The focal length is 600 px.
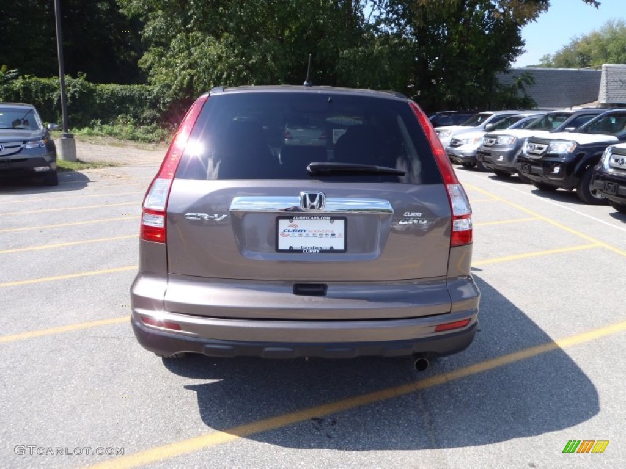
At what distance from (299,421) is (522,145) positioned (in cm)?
1205

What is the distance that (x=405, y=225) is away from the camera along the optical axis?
3182mm

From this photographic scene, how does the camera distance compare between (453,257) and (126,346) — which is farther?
(126,346)

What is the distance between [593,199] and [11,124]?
1174 cm

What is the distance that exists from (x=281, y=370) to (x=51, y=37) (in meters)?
39.8

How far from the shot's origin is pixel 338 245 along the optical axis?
315cm

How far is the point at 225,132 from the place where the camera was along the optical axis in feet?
11.1

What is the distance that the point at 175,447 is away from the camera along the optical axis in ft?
10.1

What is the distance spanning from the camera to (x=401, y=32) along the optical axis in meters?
29.1

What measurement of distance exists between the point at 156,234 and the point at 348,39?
2508 cm

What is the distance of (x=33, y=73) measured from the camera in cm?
3400

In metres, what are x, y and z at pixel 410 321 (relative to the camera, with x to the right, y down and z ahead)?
(0.51, 0.46, 3.14)

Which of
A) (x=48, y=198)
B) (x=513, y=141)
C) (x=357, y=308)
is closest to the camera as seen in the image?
(x=357, y=308)

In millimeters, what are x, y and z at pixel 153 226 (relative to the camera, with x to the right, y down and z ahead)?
(-860, -41, 3225)

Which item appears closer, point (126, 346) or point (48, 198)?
point (126, 346)

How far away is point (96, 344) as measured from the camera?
4324 millimetres

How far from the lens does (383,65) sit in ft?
86.0

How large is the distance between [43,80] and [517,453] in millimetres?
26423

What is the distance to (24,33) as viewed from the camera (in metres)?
34.4

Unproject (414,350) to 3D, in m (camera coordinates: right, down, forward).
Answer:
(0.54, 0.62, 3.18)

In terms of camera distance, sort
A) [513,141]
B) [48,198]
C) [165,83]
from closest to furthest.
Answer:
[48,198]
[513,141]
[165,83]

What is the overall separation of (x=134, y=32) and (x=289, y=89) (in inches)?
1616

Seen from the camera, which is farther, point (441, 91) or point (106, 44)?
point (106, 44)
